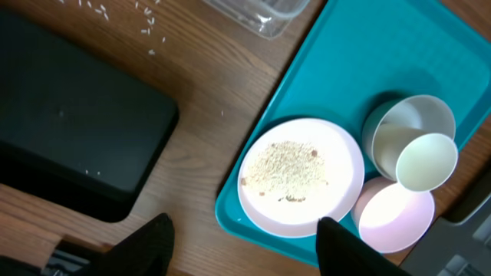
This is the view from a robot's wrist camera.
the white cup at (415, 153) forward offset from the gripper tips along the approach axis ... 8.0 inches
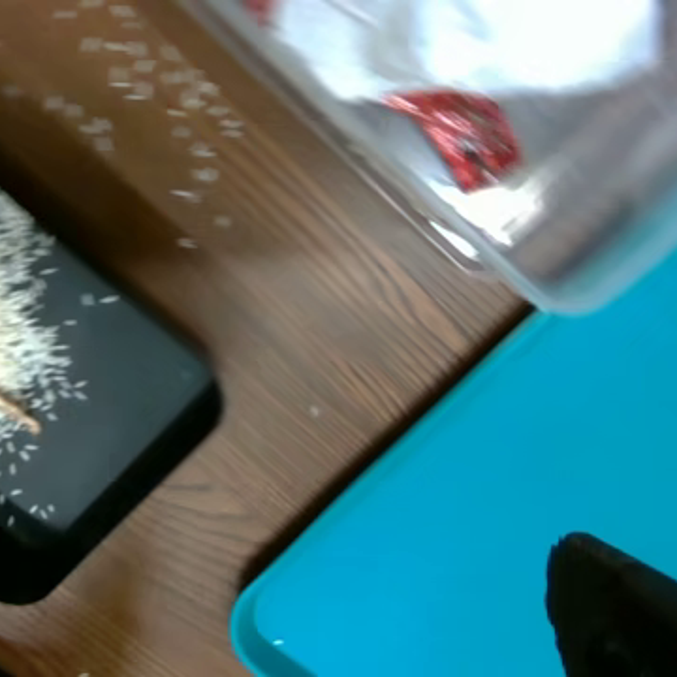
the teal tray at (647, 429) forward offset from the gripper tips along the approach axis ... 8.5 inches
